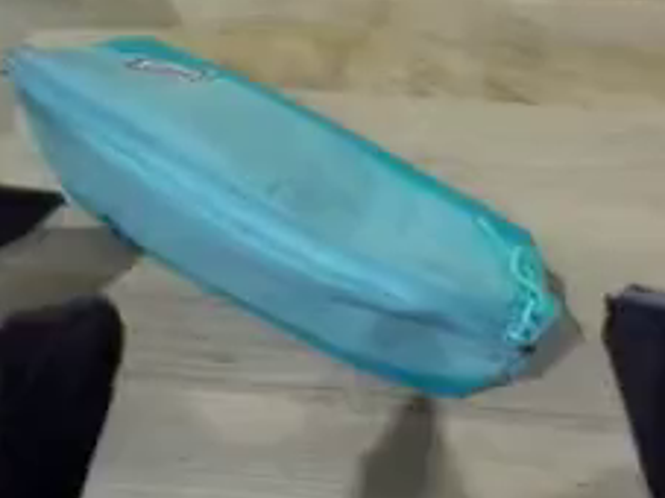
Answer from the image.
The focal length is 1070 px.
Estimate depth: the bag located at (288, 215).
About 36.8 centimetres.
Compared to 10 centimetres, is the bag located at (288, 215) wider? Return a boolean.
False
